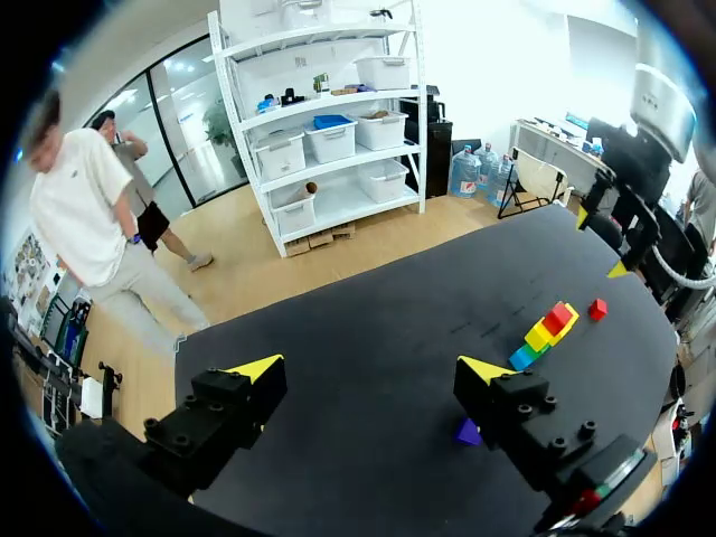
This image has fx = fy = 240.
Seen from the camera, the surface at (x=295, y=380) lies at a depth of 0.32 m.
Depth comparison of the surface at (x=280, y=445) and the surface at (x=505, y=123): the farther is the surface at (x=505, y=123).
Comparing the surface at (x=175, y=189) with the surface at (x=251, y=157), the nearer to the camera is the surface at (x=251, y=157).
